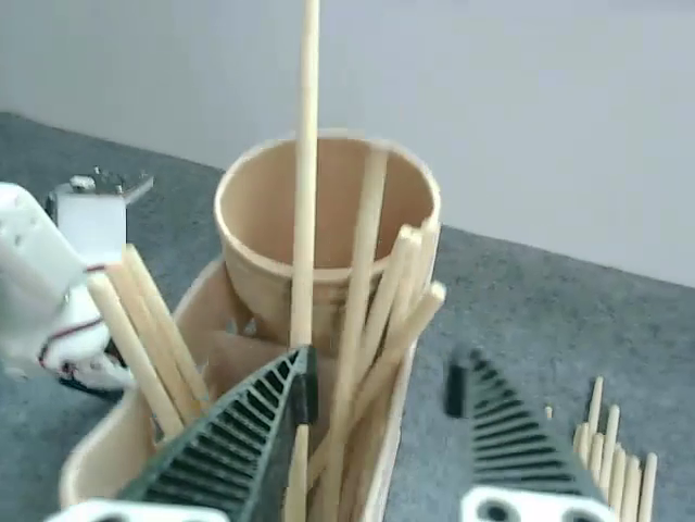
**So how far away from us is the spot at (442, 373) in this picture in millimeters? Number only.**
331

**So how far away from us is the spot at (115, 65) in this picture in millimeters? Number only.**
498

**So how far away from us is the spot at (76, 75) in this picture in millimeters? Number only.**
523

